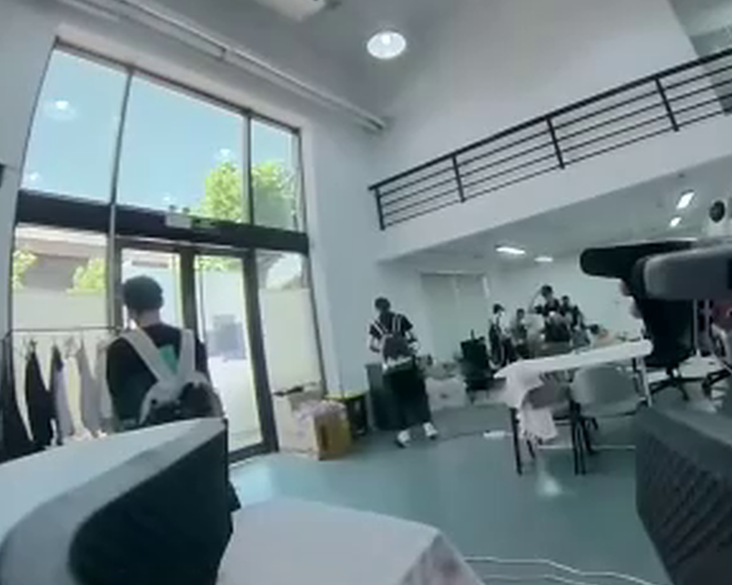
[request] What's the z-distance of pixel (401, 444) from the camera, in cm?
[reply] 414.2
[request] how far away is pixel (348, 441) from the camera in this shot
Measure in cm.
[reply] 429.4
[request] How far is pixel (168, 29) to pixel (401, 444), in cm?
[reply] 540.0
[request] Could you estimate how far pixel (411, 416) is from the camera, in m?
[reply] 4.314
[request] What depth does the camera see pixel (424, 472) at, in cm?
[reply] 318.5
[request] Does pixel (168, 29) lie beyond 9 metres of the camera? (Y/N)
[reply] N.
